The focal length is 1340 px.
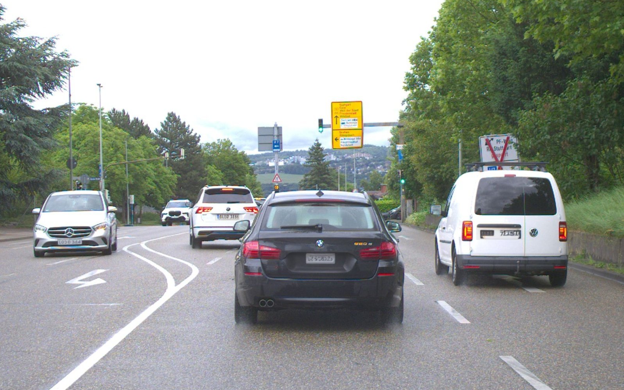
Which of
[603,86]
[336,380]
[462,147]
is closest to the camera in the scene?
[336,380]

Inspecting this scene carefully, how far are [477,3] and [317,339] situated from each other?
107 ft

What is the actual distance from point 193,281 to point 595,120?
43.8 feet

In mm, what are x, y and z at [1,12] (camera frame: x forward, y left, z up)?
(66397, 15329, 8959)

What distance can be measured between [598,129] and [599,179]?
6388mm

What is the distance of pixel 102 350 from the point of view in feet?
41.4

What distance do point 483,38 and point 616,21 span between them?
18.3 meters

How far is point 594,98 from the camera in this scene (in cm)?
3176

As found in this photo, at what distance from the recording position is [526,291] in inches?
798

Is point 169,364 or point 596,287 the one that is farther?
point 596,287

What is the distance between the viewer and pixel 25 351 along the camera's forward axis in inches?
490

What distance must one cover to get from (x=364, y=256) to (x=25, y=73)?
53.3 meters

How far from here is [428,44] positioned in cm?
5630

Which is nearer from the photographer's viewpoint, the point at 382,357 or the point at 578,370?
the point at 578,370

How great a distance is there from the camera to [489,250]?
1976 cm

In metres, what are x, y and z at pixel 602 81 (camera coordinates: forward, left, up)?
(32.82, -7.11, 2.75)

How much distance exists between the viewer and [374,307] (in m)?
13.3

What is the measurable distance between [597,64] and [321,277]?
70.8 ft

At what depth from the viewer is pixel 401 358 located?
12.1 meters

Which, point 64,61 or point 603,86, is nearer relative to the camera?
point 603,86

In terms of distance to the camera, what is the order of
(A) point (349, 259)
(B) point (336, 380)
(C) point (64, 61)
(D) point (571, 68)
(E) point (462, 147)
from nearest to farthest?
(B) point (336, 380), (A) point (349, 259), (D) point (571, 68), (E) point (462, 147), (C) point (64, 61)

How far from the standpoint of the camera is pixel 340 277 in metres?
13.3

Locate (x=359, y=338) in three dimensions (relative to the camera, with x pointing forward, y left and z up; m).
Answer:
(13.60, -0.48, -1.44)
